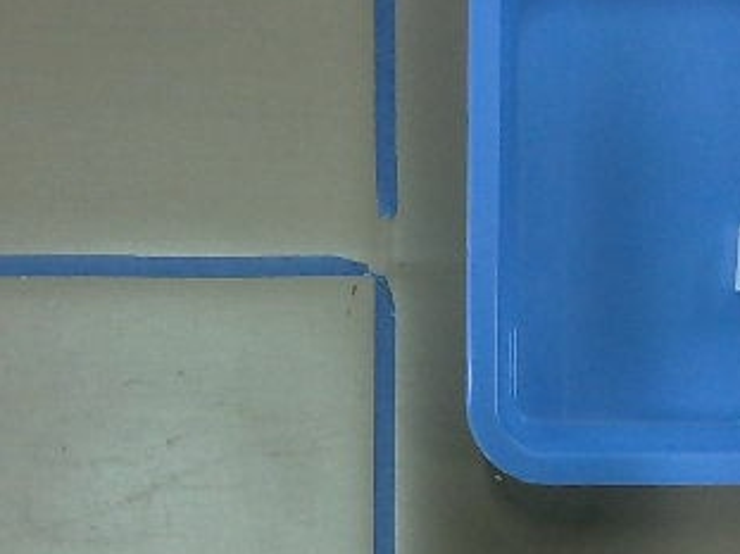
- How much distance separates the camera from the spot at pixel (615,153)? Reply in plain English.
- I'd say 52.2 cm.
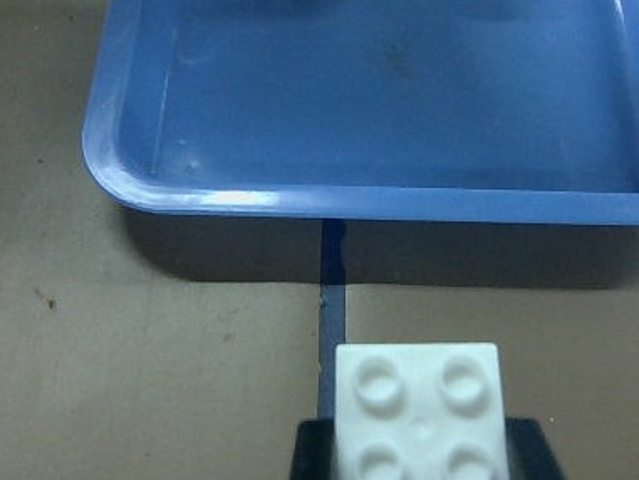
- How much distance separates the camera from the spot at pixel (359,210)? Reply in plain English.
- I'd say 29.5 cm.
